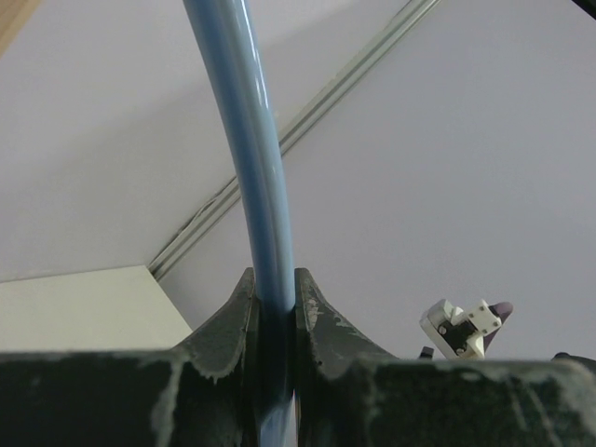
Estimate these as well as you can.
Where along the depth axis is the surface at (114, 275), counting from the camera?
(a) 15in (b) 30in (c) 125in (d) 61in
b
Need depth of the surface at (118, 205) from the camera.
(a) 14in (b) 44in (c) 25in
c
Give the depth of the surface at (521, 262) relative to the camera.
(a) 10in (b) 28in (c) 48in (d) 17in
b
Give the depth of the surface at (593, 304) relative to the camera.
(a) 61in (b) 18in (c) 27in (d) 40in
c
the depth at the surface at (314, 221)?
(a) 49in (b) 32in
b
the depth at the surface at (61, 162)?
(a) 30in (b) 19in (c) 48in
b
